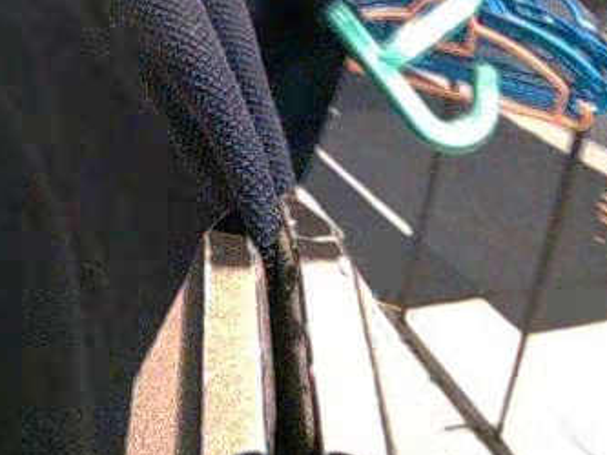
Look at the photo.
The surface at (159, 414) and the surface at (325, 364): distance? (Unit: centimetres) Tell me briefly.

Somewhere around 1.6 centimeters.

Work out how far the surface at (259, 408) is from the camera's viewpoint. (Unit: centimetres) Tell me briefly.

Approximately 6.7 centimeters.

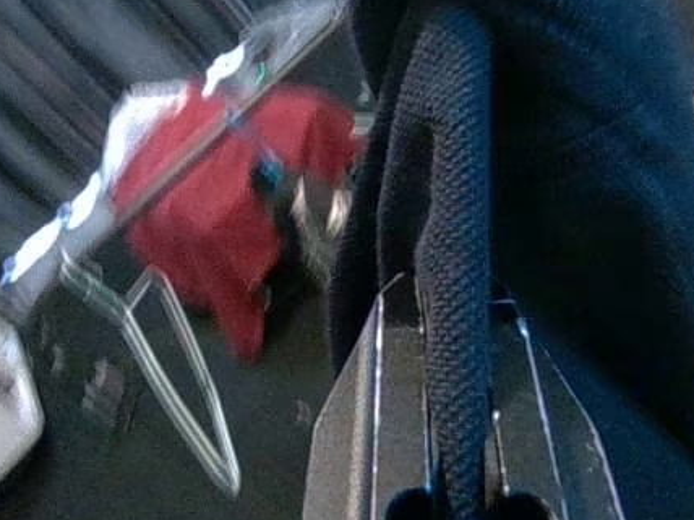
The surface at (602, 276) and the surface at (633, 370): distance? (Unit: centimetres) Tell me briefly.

Somewhere around 1.6 centimeters.

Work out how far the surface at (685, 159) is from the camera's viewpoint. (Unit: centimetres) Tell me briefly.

Approximately 9.3 centimeters.

